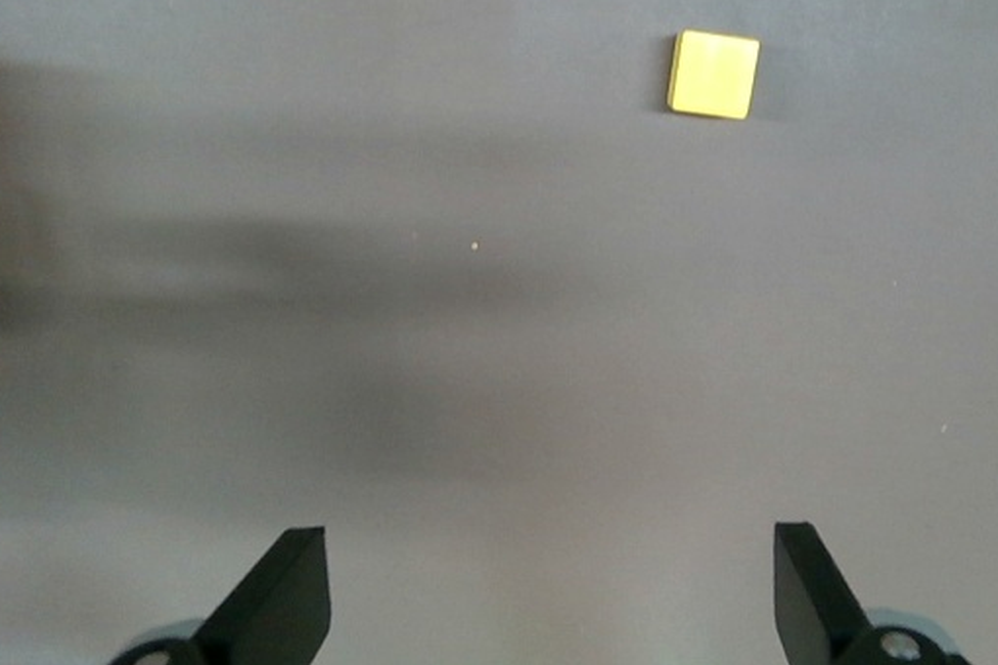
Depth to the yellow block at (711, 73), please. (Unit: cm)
about 48 cm
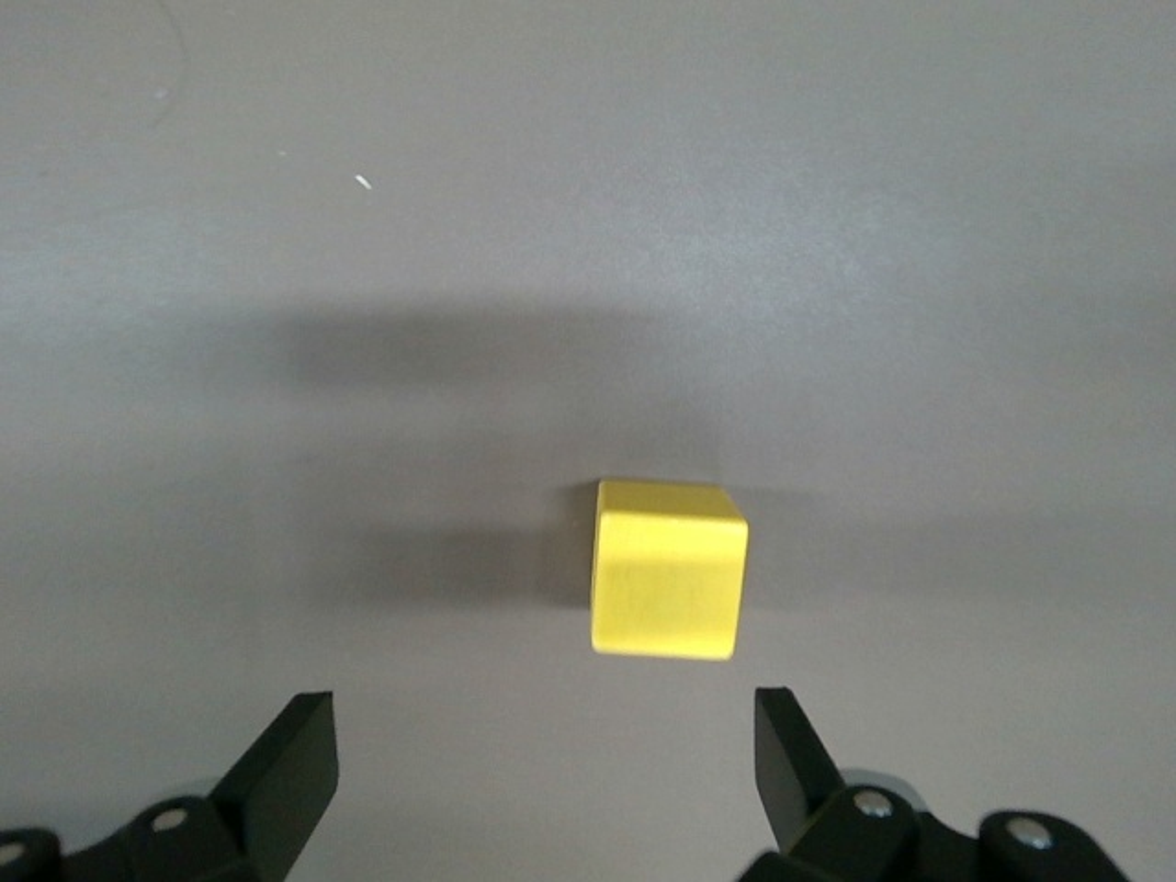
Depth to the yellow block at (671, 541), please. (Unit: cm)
about 24 cm
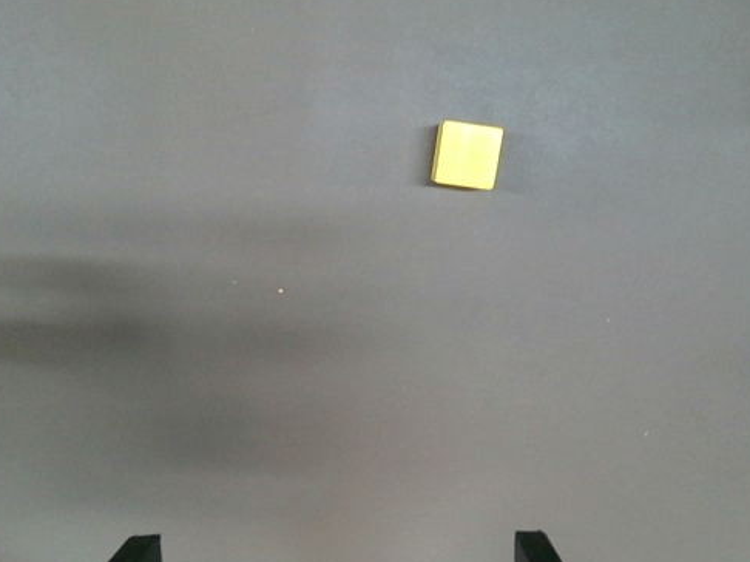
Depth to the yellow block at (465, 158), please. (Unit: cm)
about 49 cm
